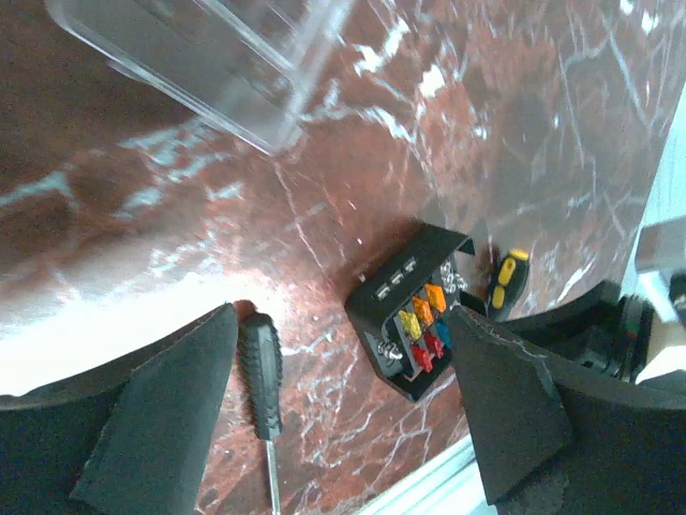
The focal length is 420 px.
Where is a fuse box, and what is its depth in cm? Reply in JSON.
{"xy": [399, 308], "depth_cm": 23.6}
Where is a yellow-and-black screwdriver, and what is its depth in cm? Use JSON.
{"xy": [510, 276], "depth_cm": 34.7}
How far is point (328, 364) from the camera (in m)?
0.260
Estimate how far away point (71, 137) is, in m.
0.141
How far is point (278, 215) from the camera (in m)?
0.204
